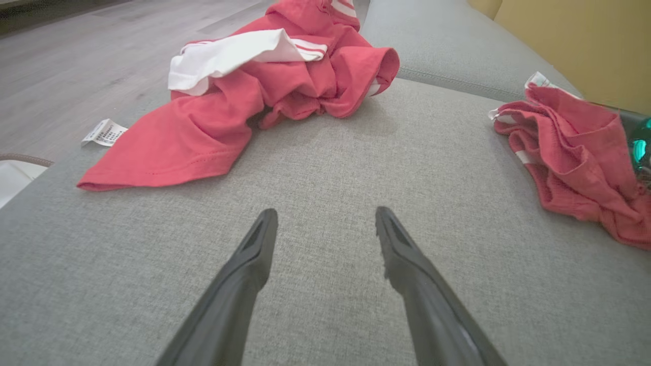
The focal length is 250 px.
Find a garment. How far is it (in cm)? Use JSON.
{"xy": [295, 65], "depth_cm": 21.0}
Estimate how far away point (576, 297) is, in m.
0.151
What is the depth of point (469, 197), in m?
0.196
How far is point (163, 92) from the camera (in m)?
0.268
